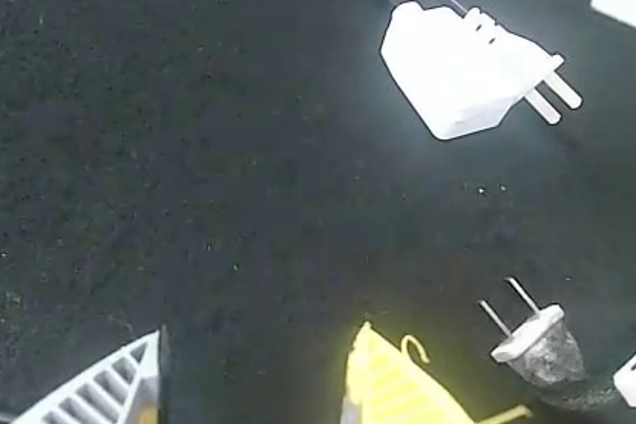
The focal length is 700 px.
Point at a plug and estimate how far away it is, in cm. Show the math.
Position in the image: (462, 69)
Opposite edges: (393, 75), (546, 53)
Apparent size = √((546 - 393)² + (75 - 53)²) = 155 px
True size ≈ 5.4 cm
Depth = focal length × true size / apparent size = 700 × 5.4 / 155 = 24.4 cm
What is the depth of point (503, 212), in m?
0.244
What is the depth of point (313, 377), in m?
0.204
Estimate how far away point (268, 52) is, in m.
0.263
